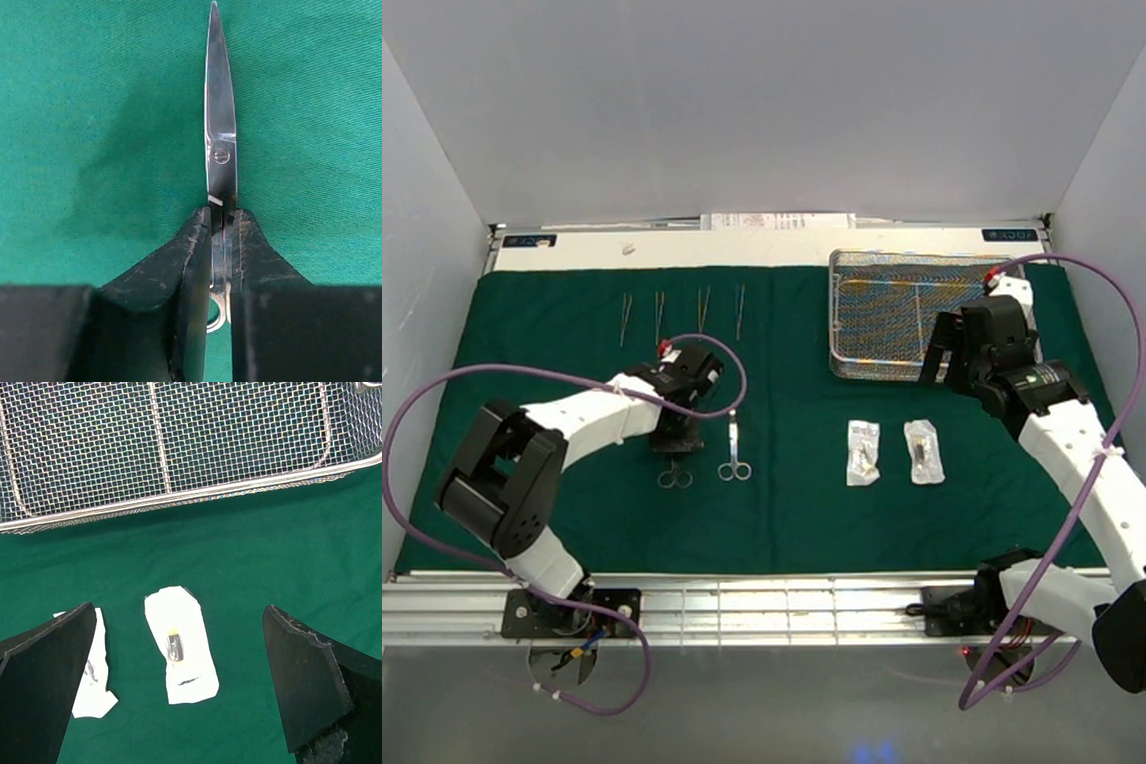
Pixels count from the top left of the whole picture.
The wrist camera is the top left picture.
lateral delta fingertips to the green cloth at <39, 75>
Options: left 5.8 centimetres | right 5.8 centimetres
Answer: left 5.8 centimetres
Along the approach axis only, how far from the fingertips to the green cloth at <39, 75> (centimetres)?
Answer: 2.3 centimetres
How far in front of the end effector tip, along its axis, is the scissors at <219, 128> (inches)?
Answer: 0.4 inches
